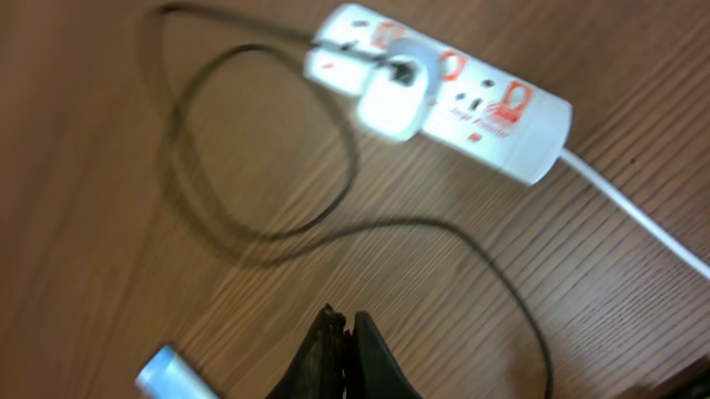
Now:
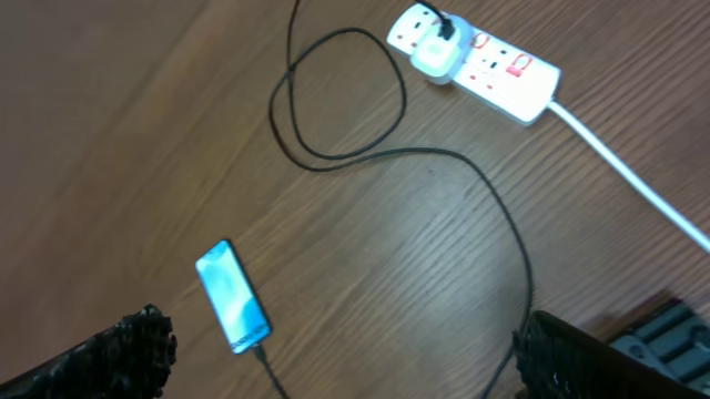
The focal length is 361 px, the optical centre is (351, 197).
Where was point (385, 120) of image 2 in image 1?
[332, 180]
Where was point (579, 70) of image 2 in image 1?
[592, 92]
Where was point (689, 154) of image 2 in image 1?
out of view
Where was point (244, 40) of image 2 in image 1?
[92, 72]
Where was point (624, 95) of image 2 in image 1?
[654, 126]
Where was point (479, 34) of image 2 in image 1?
[448, 58]
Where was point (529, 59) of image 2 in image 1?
[526, 91]
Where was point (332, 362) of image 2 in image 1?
out of view
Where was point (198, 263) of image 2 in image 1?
[142, 374]
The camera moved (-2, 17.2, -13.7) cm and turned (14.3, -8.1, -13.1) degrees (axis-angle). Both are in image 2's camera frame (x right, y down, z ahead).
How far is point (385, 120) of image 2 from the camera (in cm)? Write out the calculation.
Same point in image 1: (332, 180)
Lens distortion: small
With the camera's turn undone = (332, 180) rotated by (-14.3, 8.1, 13.1) degrees = (377, 273)
Parallax in y = 273 − 120 = 153 px
Pixels from centre = 273 − 197 = 76 px
Depth = (focal length × move down − pixels from centre × move ahead) / parallax = (361 × 17.2 − 76 × (-13.7)) / 153 = (6209.2 − (-1041.2)) / 153 = 7250.4 / 153 = 47.4 cm
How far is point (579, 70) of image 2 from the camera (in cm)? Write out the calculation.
Same point in image 1: (592, 92)
Lens distortion: small
With the camera's turn undone = (592, 92) rotated by (-14.3, 8.1, 13.1) degrees = (676, 246)
Parallax in y = 246 − 70 = 176 px
Pixels from centre = 246 − 197 = 49 px
Depth = (focal length × move down − pixels from centre × move ahead) / parallax = (361 × 17.2 − 49 × (-13.7)) / 176 = (6209.2 − (-671.3)) / 176 = 6880.5 / 176 = 39.1 cm
